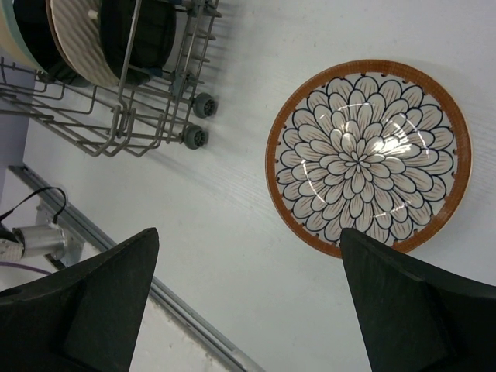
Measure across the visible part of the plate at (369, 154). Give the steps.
Actual size ≈ 19.9 cm
Edge pixels: (266, 165), (470, 149)
Apparent size = sqrt((470 - 266)^2 + (165 - 149)^2) = 205 px
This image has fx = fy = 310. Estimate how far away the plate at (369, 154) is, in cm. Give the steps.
Distance from the camera = focal length * actual size / apparent size = 310 * 19.9 / 205 = 30.1 cm
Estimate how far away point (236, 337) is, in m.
0.434
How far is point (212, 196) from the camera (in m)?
0.450
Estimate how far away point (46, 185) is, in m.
0.710
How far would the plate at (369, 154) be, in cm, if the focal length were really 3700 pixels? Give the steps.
Distance from the camera = focal length * actual size / apparent size = 3700 * 19.9 / 205 = 359.2 cm
